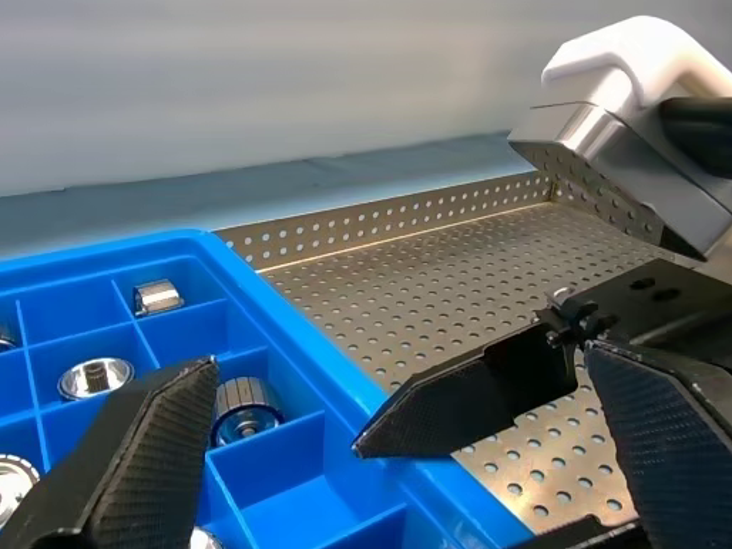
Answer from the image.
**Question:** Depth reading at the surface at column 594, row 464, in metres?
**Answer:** 0.263 m

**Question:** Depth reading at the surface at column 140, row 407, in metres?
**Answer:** 0.076 m

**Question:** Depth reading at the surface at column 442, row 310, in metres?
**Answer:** 0.394 m

